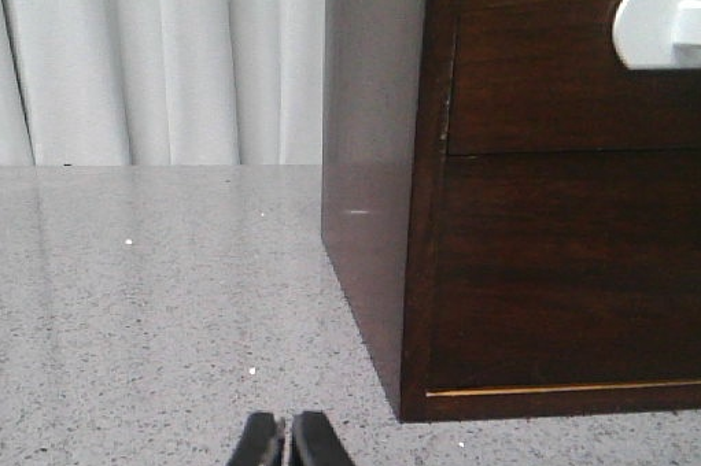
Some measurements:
| fingertip approach distance the white handle @ x=670, y=21 | 15 cm. |
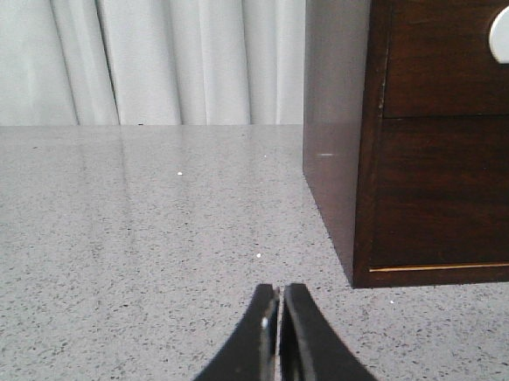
| fingertip approach distance the drawer @ x=463, y=56 | 15 cm. |
